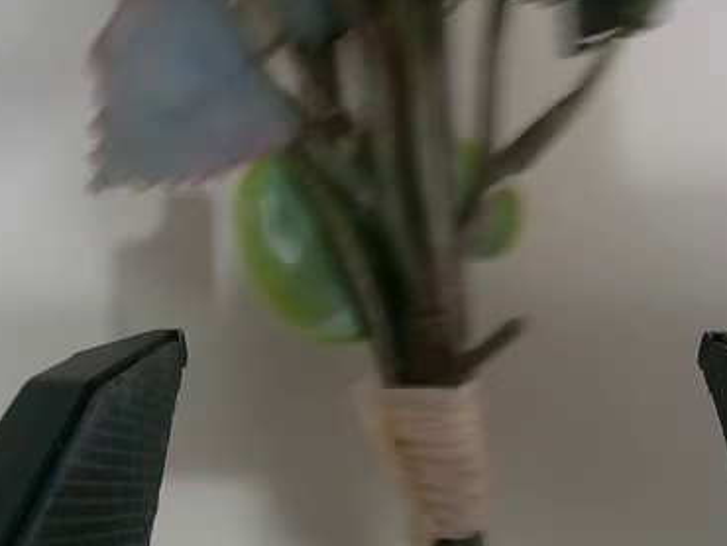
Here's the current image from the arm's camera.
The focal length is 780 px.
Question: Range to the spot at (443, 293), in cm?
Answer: 10.1 centimetres

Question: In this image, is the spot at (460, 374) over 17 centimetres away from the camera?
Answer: no

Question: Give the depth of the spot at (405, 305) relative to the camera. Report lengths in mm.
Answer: 103 millimetres

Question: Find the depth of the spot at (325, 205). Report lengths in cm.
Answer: 11.0 centimetres

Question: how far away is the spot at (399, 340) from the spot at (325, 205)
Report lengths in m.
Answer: 0.022 metres

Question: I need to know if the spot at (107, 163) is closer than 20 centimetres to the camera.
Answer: yes

